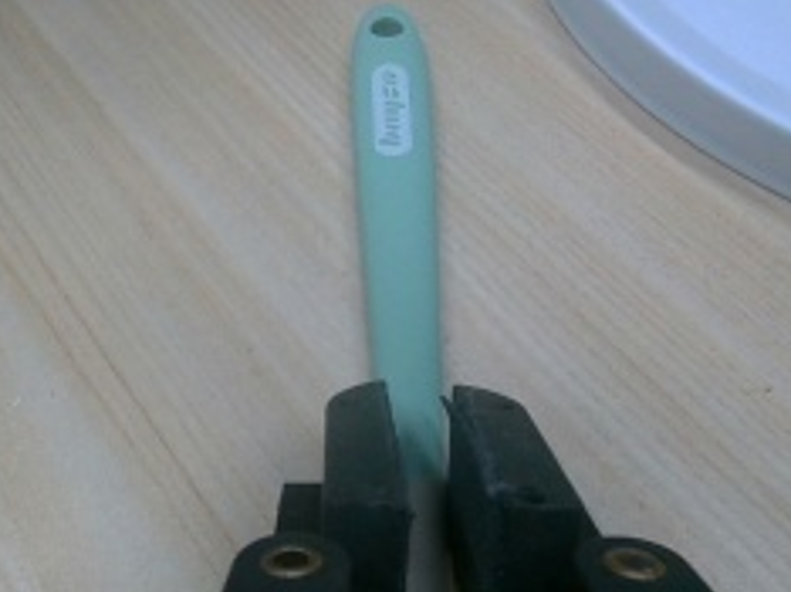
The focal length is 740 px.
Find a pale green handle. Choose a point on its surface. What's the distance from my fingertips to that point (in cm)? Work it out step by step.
Where the fingertips would meet: pixel (412, 444), depth ~ 11.2 cm
Pale green handle: pixel (393, 72), depth ~ 14.4 cm
Ahead = object depth - fingertip depth = 14.4 - 11.2 = 3.2 cm
Right of the fingertips ~ -0.1 cm
Down from the fingertips ~ -7.1 cm
Straight-line distance = sqrt(ahead**2 + right**2 + down**2) = sqrt(3.2**2 + (-0.1)**2 + (-7.1)**2) = 7.8 cm
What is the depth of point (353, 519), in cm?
7.1
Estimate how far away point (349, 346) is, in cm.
12.3
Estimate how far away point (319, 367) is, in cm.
12.4
